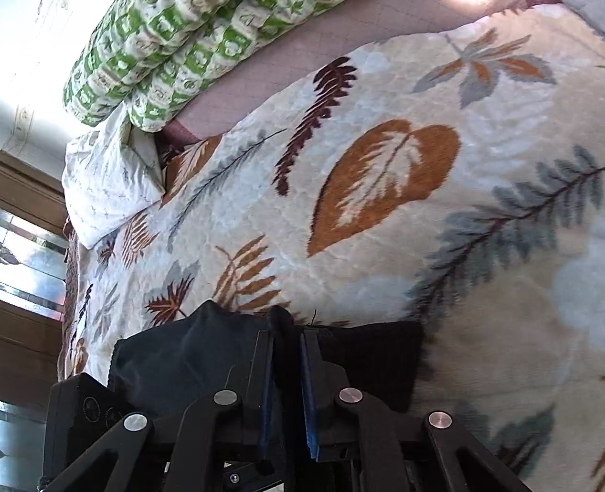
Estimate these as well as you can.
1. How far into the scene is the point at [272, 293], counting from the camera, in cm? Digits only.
27.4
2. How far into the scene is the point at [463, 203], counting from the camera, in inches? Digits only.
7.7
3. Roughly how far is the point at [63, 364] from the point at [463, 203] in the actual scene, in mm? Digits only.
967
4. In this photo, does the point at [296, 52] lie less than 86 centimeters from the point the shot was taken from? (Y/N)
Y
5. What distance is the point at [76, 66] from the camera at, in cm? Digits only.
28.0
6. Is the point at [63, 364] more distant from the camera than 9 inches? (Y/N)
Y
